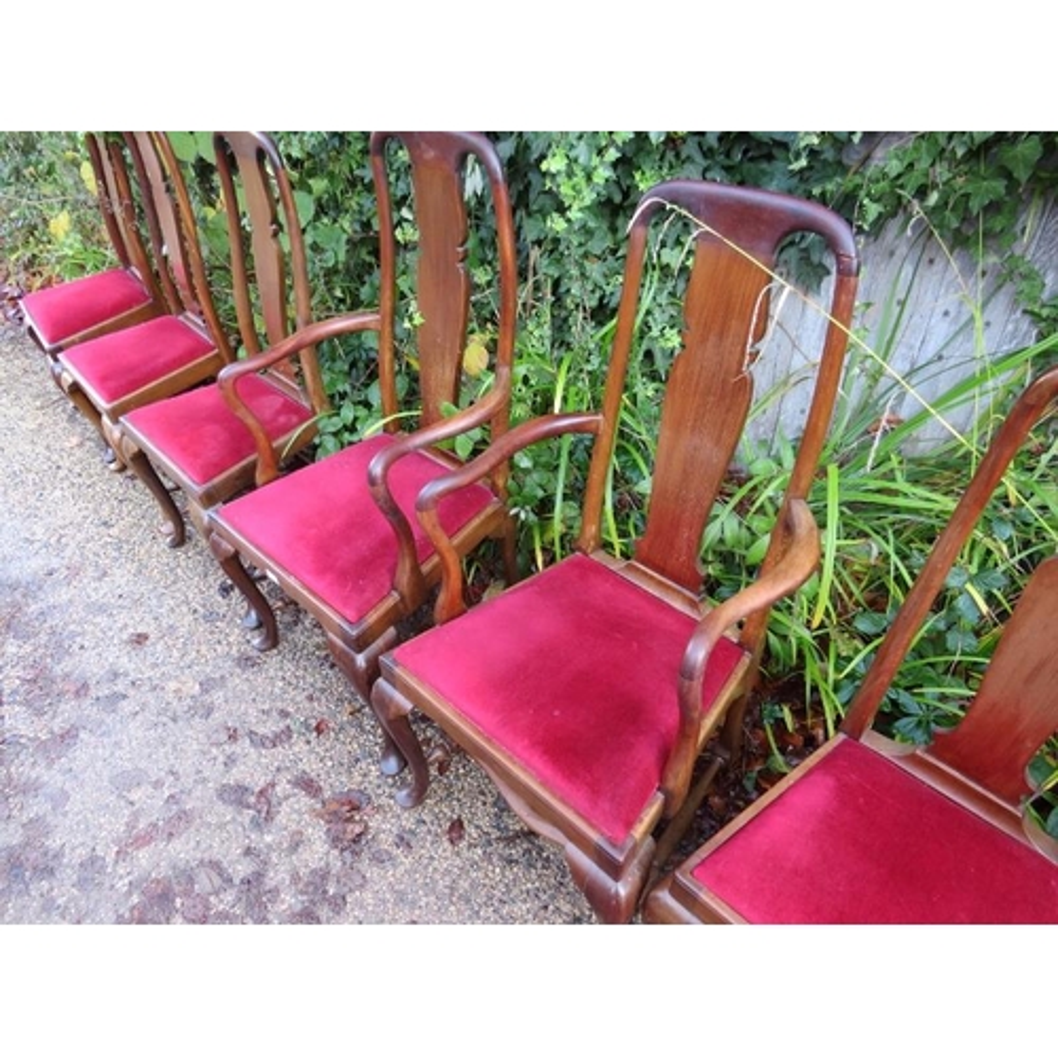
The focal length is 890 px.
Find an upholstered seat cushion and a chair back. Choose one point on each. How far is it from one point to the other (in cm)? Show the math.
Upholstered seat cushion: pixel (572, 682), depth ~ 135.3 cm
Chair back: pixel (716, 358), depth ~ 137.1 cm
Offset in the image plane ~ 54.1 cm
Depth offset = 137.1 - 135.3 = 1.8 cm
Distance = sqrt(offset in the image plane**2 + depth offset**2) = sqrt(54.1**2 + 1.8**2) = 54.1 cm
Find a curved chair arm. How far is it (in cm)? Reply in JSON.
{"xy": [724, 621], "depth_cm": 114.0}
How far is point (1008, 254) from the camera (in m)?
1.51
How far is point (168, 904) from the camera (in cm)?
161.0
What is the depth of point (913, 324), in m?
1.67
